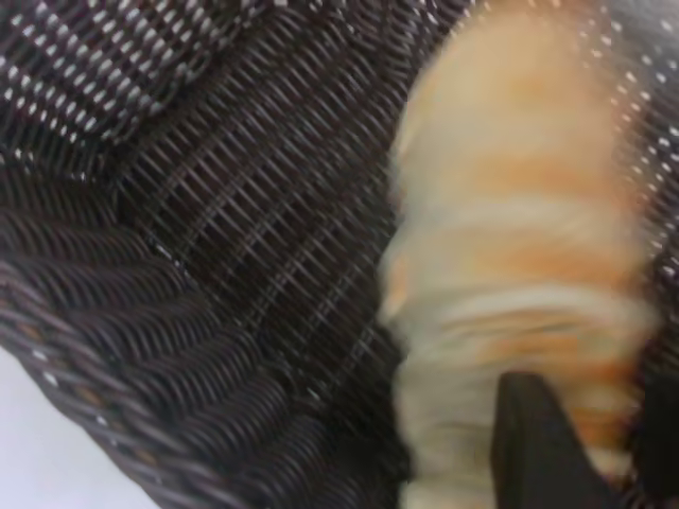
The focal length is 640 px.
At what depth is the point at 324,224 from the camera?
278 mm

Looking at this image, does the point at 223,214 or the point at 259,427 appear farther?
the point at 223,214

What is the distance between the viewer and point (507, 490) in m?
0.11

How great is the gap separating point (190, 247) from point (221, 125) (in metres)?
0.06

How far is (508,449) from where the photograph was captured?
0.11m

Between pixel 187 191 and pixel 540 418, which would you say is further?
pixel 187 191

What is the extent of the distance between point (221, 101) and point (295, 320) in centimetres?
10.8

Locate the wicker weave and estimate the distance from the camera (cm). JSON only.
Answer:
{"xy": [190, 266], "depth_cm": 27.5}

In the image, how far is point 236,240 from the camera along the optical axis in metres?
0.28

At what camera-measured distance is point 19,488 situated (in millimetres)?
254

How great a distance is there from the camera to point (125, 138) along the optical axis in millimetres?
291

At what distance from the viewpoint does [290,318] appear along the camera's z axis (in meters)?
0.27

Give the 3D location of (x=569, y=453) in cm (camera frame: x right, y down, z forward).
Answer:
(3.4, 2.8, 9.5)

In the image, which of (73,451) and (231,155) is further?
(231,155)

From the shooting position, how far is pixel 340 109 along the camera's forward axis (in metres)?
0.29

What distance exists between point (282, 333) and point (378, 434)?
2.18 inches

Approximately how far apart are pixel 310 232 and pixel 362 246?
0.02 metres

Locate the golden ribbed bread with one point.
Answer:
(510, 244)

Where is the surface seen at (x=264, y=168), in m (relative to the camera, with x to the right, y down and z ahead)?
(-0.031, -0.041, 0.287)
